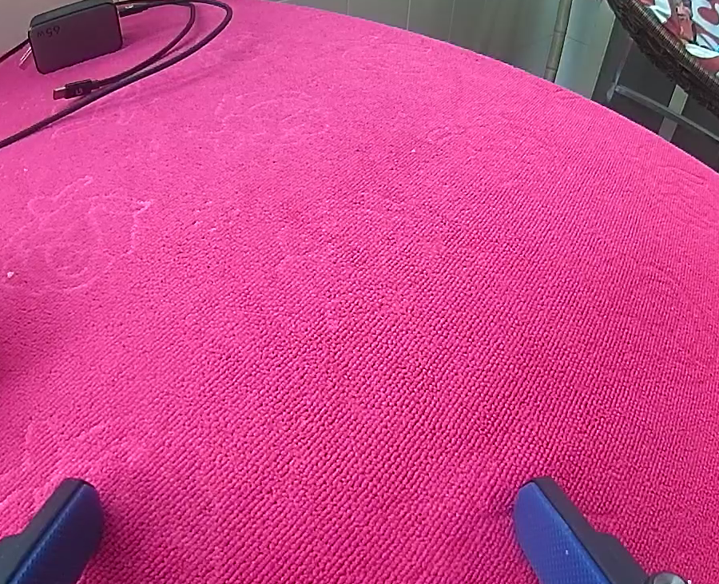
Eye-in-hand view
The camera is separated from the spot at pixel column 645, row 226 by 18.6 cm.
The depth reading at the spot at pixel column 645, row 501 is 10.9 cm.
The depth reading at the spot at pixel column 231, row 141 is 20.6 cm.
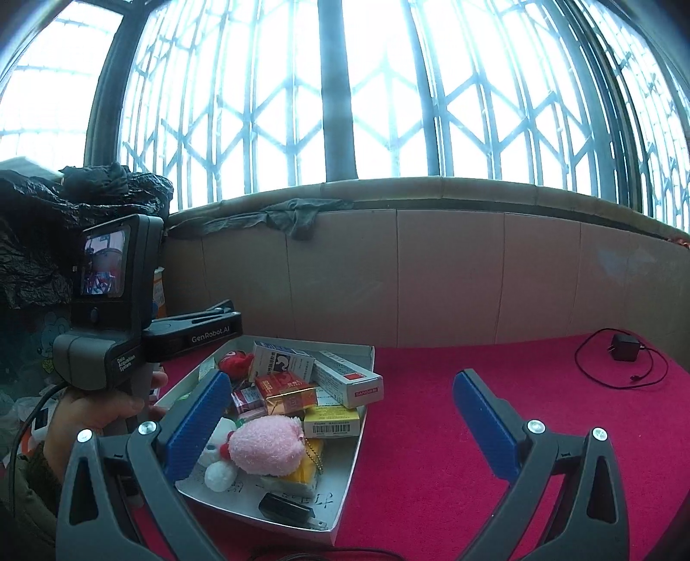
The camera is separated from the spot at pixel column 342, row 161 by 53.0 cm.
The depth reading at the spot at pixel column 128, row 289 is 12.5 cm.
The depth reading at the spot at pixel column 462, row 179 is 41.9 cm.
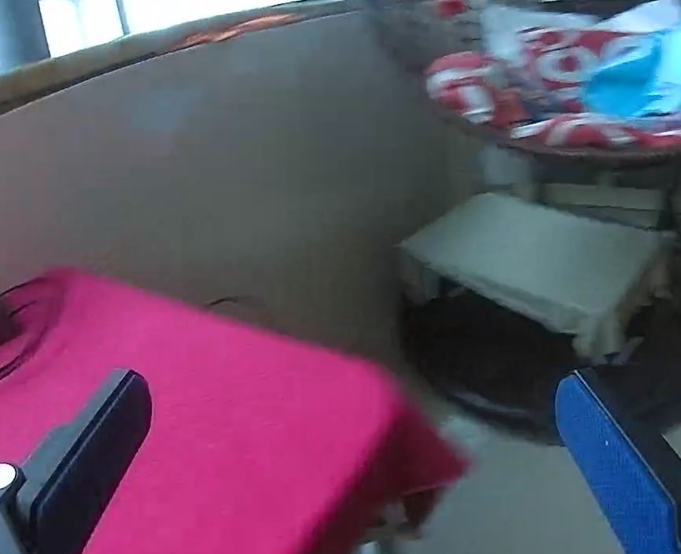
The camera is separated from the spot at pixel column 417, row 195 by 167.6 cm.
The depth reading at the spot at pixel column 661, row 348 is 107.1 cm.
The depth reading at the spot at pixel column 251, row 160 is 100.3 cm.
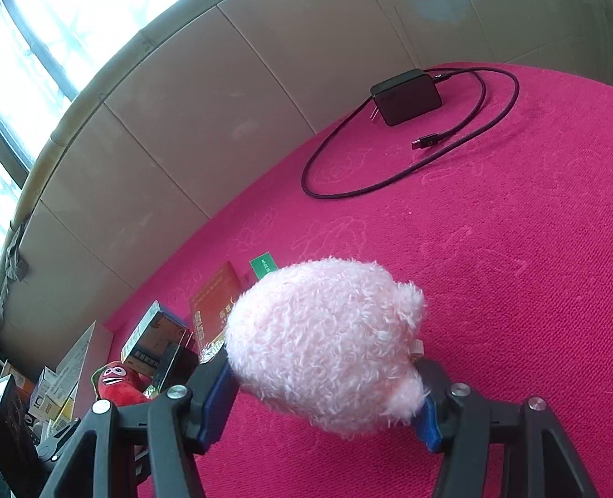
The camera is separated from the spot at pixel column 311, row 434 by 11.2 cm.
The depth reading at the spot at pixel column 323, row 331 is 8.1 cm.
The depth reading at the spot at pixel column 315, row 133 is 37.7 cm.
